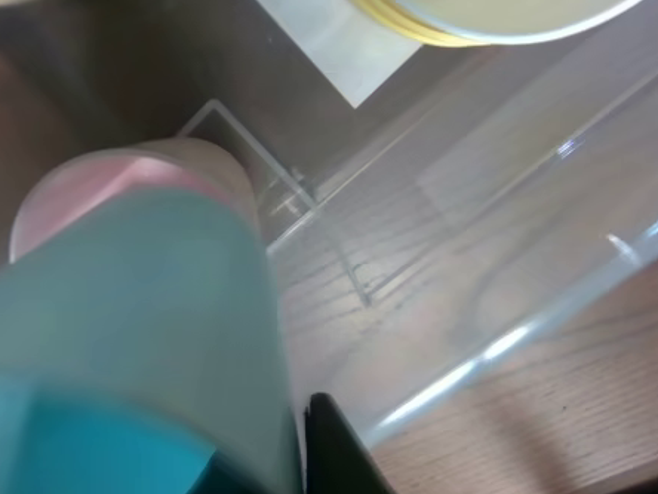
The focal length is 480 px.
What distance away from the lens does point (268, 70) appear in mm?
208

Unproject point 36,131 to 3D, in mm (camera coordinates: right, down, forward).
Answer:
(-135, -54, 209)

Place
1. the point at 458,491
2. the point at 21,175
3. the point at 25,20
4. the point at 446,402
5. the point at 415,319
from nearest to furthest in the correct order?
the point at 25,20 → the point at 21,175 → the point at 415,319 → the point at 446,402 → the point at 458,491

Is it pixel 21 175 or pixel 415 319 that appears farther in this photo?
pixel 415 319

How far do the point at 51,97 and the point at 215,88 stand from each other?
0.246 feet

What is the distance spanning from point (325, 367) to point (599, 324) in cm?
14.8

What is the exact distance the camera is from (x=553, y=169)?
0.771ft

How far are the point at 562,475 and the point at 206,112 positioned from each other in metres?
0.299

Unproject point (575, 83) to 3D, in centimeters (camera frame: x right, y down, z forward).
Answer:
(10.7, -7.1, 22.1)

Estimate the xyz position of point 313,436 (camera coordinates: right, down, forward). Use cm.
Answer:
(-0.3, 3.0, 7.5)

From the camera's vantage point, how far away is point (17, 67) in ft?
0.650

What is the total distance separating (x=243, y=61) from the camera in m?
0.205

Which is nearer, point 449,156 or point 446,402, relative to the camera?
point 449,156

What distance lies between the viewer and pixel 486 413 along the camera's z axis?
28.8 centimetres

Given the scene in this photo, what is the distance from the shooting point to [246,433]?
73mm

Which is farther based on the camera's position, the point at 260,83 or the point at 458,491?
the point at 458,491

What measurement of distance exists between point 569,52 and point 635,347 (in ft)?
0.536

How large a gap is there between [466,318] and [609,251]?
0.077 m

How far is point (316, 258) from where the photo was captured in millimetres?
243

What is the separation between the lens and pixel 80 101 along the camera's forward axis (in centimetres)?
20.5

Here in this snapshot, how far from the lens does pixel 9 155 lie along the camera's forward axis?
0.212 metres

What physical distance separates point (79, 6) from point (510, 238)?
22.3cm

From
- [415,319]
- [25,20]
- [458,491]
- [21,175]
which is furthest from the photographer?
[458,491]
